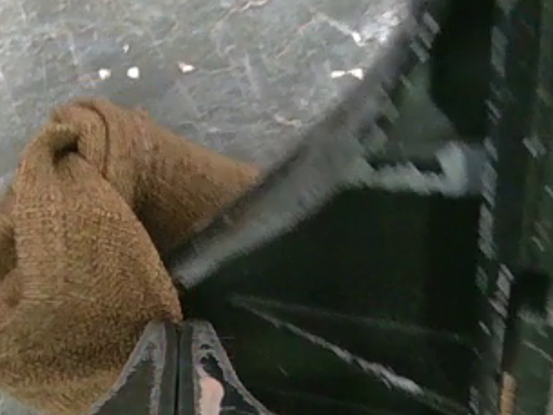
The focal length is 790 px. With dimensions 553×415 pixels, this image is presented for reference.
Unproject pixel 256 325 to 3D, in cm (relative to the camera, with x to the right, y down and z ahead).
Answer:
(-0.4, 2.1, 13.8)

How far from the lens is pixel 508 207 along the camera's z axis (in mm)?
94

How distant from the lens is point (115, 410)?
97 millimetres

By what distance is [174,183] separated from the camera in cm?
15.5

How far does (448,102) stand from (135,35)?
117 mm

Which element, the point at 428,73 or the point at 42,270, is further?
the point at 42,270

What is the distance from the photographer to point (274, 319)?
0.14m

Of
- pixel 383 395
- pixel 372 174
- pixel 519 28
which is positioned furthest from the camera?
pixel 383 395

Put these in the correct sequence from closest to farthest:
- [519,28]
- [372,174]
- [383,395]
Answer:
[519,28] → [372,174] → [383,395]

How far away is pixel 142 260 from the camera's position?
141mm

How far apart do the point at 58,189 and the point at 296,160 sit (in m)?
0.04

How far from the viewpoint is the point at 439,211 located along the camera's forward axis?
0.371ft

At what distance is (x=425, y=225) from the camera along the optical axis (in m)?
0.12

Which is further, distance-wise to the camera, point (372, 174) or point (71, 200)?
point (71, 200)

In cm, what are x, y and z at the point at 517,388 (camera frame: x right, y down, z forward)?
(3.0, 2.3, 10.1)

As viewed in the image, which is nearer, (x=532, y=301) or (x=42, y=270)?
(x=532, y=301)

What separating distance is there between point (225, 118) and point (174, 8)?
0.101 ft

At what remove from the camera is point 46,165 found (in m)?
0.14

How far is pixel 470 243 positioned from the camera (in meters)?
0.12

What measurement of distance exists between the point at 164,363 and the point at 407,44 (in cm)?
5.9

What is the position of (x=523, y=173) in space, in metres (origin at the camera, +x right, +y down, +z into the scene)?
(0.027, -0.004, 0.091)

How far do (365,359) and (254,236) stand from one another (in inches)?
1.08
